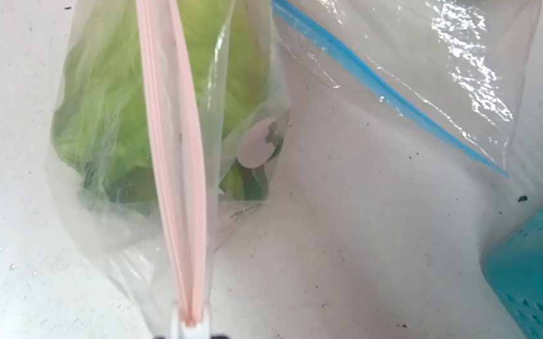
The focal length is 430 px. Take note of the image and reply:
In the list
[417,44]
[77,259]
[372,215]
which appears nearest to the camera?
[77,259]

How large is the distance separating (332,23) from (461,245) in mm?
173

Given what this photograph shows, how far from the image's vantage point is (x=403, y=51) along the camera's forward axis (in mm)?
353

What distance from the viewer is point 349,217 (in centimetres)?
31.2

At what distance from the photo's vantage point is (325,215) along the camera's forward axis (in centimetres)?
30.7

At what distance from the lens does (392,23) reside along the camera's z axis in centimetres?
35.6

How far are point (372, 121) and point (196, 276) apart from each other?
26.3cm

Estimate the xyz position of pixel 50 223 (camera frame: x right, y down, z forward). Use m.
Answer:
(-0.139, 0.032, 0.251)

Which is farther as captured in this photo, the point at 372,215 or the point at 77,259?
the point at 372,215

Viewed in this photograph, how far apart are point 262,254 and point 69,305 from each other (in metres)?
0.12

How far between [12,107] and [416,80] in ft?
0.97

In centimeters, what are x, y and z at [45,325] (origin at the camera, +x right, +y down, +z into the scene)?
(-13.3, 8.5, 24.0)

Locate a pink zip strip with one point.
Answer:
[159,56]

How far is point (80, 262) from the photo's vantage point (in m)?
0.25

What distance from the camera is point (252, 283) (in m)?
0.28

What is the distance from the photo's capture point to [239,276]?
281mm

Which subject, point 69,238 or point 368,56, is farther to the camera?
point 368,56

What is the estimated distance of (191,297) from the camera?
3.59 inches
